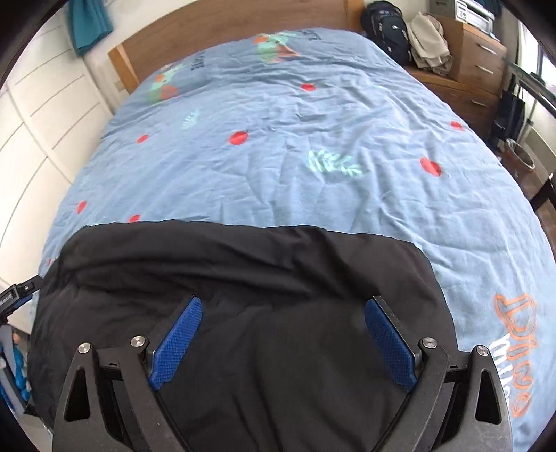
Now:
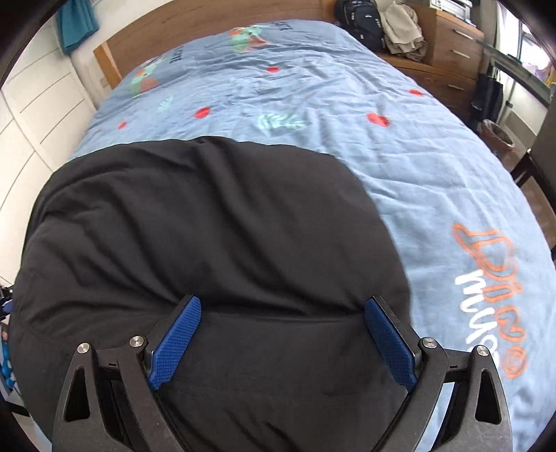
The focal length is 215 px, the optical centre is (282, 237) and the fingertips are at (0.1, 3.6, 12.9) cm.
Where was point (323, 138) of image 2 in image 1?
[383, 193]
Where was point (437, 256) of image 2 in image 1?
[479, 327]
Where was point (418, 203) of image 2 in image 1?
[468, 273]
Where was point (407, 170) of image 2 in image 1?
[460, 234]
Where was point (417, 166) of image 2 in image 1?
[468, 228]
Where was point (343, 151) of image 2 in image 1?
[405, 211]
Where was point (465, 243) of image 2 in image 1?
[501, 312]
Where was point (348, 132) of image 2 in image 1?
[406, 185]
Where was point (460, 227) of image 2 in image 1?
[500, 297]
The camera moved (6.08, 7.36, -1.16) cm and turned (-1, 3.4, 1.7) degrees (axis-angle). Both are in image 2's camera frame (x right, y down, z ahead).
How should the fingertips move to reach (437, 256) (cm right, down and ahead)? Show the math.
Match in image 1: (479, 327)
Lens distortion: too large to triangulate
Depth by eye ≈ 17.6 cm
Right of the camera ≈ 15.7 cm
Down from the camera ≈ 2.0 cm
From the fingertips = (right, down, depth) - fingertips = (15.7, 2.0, 17.6) - (0.1, 3.6, 12.9) = (15.6, -1.6, 4.7) cm
Would closing now pinch that exact spot? no
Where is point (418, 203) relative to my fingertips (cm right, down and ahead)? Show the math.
Match in image 1: (468, 273)
Lens distortion: too large to triangulate
Depth by eye ≈ 20.9 cm
Right of the camera ≈ 15.5 cm
Down from the camera ≈ -3.9 cm
From the fingertips = (right, down, depth) - fingertips = (15.5, -3.9, 20.9) - (0.1, 3.6, 12.9) = (15.4, -7.5, 8.0) cm
Would closing now pinch that exact spot? no
